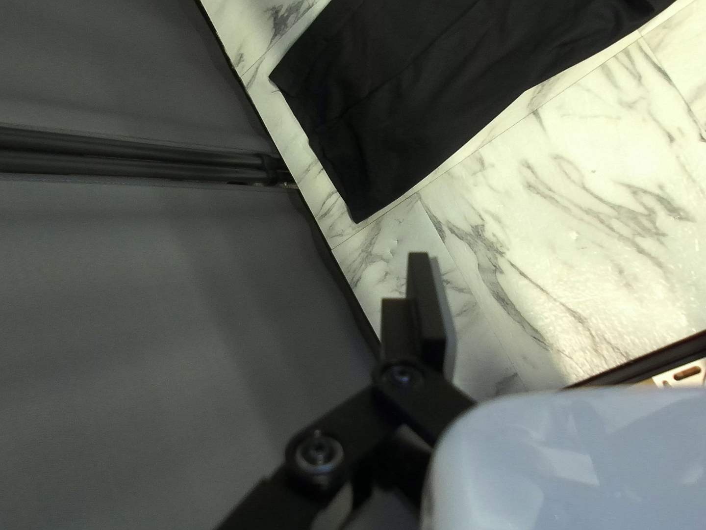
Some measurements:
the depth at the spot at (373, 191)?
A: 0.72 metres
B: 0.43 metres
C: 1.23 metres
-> A: 0.72 metres
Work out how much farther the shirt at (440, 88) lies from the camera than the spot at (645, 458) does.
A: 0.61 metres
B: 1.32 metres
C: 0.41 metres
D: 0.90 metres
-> A: 0.61 metres
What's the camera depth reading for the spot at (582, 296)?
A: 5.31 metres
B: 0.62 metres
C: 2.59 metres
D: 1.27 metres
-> B: 0.62 metres
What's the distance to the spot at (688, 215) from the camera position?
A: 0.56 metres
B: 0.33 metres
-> A: 0.56 metres
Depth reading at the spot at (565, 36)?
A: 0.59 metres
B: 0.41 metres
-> A: 0.59 metres
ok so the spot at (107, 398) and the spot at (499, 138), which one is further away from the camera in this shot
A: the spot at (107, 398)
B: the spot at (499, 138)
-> B: the spot at (499, 138)
